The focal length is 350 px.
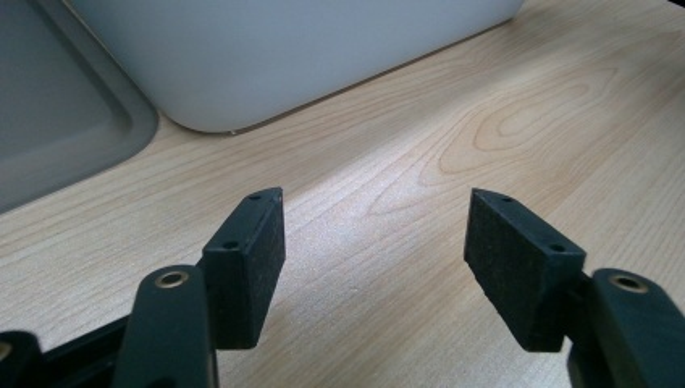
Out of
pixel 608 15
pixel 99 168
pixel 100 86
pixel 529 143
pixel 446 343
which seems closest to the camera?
pixel 446 343

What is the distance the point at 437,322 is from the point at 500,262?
0.157 feet

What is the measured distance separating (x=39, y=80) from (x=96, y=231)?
0.093 m

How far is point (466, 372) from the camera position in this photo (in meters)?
0.112

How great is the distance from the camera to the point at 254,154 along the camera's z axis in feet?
0.509

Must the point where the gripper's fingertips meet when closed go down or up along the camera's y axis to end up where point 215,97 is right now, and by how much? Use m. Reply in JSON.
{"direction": "up", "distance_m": 0.046}

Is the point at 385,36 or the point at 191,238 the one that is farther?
the point at 385,36

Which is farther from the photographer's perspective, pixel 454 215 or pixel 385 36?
pixel 385 36

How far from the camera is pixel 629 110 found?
228 mm

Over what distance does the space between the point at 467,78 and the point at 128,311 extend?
21.5 cm

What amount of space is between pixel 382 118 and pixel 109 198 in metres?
0.127

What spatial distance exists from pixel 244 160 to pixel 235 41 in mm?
49

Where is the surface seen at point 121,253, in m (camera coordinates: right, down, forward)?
(-0.075, 0.020, 0.119)

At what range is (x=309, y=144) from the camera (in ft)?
0.538

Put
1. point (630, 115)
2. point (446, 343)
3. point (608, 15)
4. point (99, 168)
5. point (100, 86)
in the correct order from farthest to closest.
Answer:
point (608, 15) > point (630, 115) > point (100, 86) > point (99, 168) > point (446, 343)

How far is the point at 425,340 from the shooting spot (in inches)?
4.57

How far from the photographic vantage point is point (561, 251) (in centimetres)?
6.7

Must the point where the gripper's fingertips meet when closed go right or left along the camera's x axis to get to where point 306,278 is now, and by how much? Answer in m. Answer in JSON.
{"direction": "left", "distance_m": 0.022}

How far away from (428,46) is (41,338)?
22.8cm

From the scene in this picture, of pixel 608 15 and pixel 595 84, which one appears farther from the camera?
pixel 608 15

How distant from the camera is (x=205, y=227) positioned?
0.425 ft

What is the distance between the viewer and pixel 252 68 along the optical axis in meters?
0.138

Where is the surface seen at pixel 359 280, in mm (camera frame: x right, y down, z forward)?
(6, 31, 126)

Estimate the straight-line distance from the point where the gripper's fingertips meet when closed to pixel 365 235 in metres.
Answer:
0.026

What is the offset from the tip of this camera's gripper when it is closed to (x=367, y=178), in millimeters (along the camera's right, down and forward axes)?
(1, -14, 43)

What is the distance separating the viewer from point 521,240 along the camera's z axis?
0.073 m

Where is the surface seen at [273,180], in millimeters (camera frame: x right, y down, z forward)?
(-29, -6, 148)
